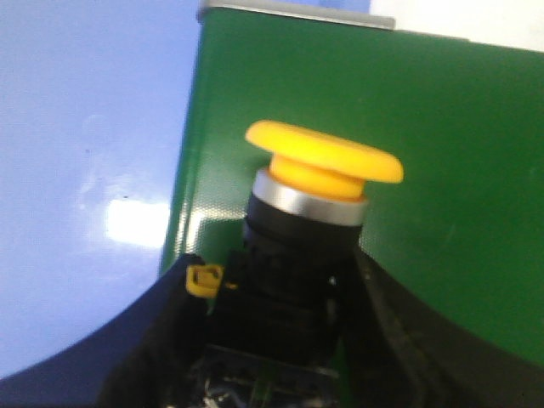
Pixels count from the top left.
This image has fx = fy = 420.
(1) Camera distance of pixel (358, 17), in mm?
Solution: 175 mm.
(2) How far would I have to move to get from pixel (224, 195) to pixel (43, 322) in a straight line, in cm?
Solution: 12.5 cm.
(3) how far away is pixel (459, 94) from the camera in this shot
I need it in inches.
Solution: 6.8 in.
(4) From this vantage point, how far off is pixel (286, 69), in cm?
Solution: 17.0 cm.
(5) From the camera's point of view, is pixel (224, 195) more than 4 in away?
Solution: Yep.
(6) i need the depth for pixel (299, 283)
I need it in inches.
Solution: 4.0 in.
